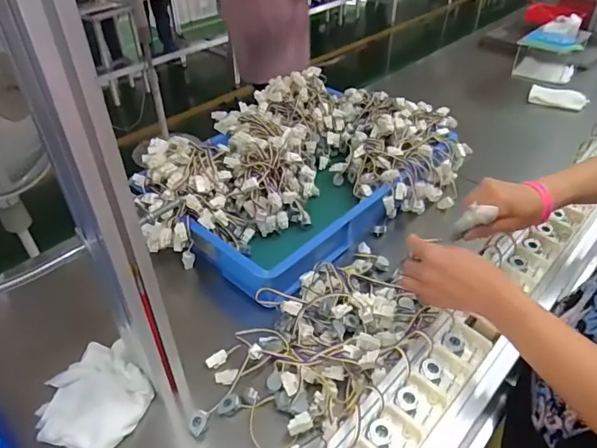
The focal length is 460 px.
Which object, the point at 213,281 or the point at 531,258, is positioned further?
the point at 213,281

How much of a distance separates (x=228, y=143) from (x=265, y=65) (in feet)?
2.938

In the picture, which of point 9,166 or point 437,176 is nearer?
point 437,176

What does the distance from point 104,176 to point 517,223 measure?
1.607 ft

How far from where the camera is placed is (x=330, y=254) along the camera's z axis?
862mm

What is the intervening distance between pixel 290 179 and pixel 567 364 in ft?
1.955

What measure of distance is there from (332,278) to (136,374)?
33.4cm

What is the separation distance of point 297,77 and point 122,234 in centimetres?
79.4

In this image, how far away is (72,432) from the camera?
597mm

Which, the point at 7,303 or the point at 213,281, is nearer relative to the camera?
the point at 213,281

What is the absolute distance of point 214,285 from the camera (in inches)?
33.72

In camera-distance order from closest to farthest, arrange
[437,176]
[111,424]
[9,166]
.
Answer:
[111,424] < [437,176] < [9,166]

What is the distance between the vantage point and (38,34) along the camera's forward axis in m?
0.332

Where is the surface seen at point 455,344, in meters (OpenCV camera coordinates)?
(0.188, 0.144, 0.550)

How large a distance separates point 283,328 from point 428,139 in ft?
1.807

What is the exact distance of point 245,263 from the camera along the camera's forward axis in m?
0.753

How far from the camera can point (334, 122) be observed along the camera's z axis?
1.102 metres

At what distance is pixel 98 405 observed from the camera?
0.636m

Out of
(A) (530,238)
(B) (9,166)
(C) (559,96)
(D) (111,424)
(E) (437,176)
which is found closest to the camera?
(D) (111,424)

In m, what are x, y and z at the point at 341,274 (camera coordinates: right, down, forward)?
(0.076, 0.089, 0.798)

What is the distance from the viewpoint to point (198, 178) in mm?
857

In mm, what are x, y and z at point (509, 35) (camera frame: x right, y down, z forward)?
(871, -775, 1892)

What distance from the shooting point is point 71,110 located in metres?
0.373
